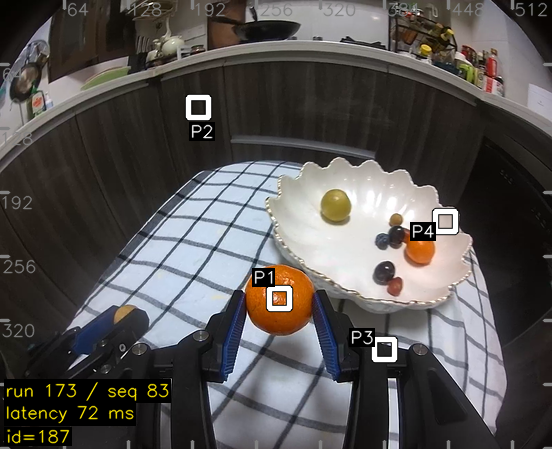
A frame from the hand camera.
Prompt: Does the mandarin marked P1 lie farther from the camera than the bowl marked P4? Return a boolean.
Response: False

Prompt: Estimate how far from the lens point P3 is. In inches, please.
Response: 2.8

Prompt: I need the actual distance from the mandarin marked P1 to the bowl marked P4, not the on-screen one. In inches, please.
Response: 11.6

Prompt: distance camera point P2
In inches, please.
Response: 28.7

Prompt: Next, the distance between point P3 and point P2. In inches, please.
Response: 38.3

